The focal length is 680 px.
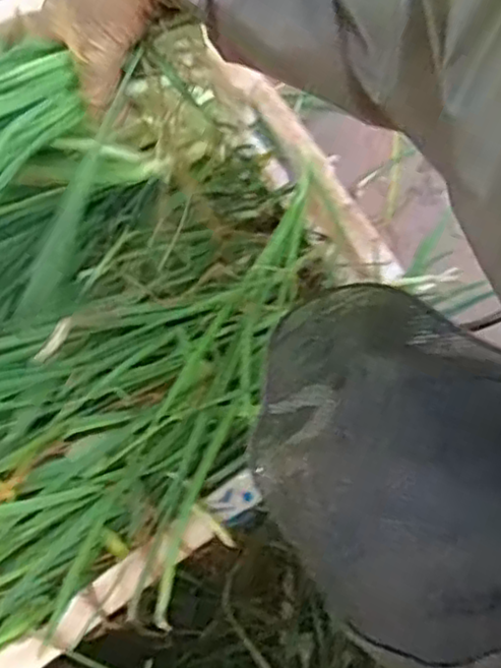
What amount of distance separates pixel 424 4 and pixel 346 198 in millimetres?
243

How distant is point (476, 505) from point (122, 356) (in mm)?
293

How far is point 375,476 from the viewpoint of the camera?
39.4 cm

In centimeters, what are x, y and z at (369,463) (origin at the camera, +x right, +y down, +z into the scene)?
(7.0, 7.2, 39.7)

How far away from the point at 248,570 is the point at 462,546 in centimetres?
37.1

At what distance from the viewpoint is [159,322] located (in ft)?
1.812

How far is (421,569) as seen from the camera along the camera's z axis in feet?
1.250

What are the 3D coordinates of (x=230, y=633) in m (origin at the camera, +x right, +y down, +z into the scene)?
(-0.014, 0.277, 0.692)

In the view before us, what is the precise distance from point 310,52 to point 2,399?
34.4 cm

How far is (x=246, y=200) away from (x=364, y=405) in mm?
282

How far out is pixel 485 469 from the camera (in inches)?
14.87

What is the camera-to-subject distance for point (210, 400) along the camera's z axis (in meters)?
0.520

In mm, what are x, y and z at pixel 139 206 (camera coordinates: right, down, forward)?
(-93, -112, 589)

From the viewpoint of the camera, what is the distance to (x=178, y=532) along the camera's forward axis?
1.614ft

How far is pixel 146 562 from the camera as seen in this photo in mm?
486

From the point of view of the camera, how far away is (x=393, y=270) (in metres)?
0.529

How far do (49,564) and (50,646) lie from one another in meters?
0.066

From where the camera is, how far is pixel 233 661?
68.5 cm
